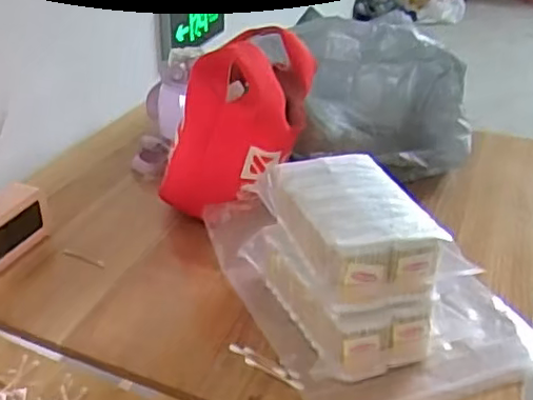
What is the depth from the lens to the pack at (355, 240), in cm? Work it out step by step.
Edges: (286, 162), (419, 294)
Real span across the line of sight ≈ 21.2 cm
Apparent span = √((419 − 286)² + (294 − 162)²) = 187 px
Focal length ≈ 670 px
Depth = focal length × real span ÷ apparent span = 670 × 21.2 ÷ 187 = 76.0 cm
